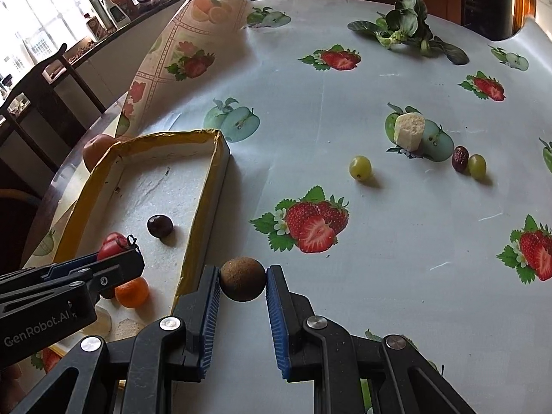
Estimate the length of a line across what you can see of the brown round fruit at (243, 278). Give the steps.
Actual span ≈ 2.0 cm
Opposite edges: (243, 257), (243, 302)
Span in the image = 302 - 257 = 45 px
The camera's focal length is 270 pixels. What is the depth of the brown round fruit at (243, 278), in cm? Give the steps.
Distance = focal length × actual span / span in the image = 270 × 2.0 / 45 = 12.0 cm
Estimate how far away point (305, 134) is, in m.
0.31
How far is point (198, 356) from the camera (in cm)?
6.6
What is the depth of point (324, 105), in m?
0.31
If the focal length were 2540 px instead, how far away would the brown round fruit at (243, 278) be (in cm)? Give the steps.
Distance = focal length × actual span / span in the image = 2540 × 2.0 / 45 = 112.9 cm
